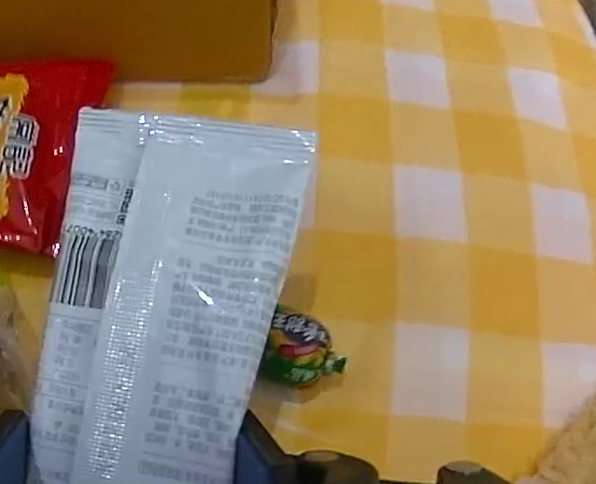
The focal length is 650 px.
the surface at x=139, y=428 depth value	5.0 in.
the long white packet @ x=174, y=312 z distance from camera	5.3 in.
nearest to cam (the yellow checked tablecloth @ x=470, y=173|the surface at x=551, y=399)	The surface at x=551, y=399.
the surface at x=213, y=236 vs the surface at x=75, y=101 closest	The surface at x=213, y=236.
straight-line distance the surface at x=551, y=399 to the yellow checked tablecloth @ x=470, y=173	3.5 in.
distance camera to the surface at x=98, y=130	5.9 in.
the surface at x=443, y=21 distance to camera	11.4 in.
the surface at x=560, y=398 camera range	8.2 in.
